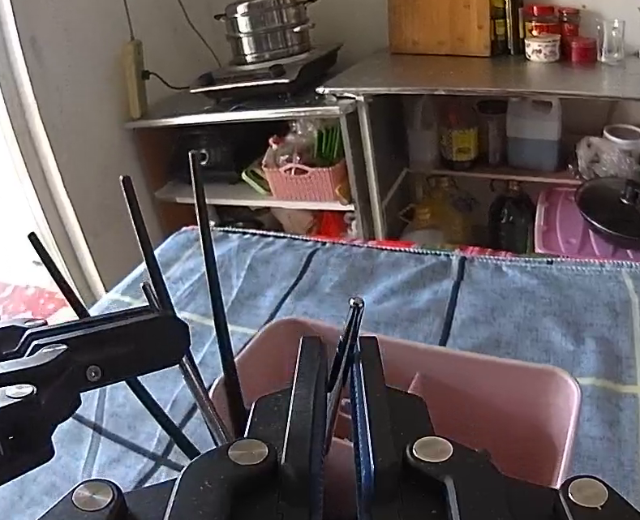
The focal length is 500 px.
<question>How far off is the point at 327,231 from whoever took this picture? Use inches.</question>
<answer>62.0</answer>
<question>Find a pink divided utensil holder and give the pixel.</question>
<answer>500,397</answer>
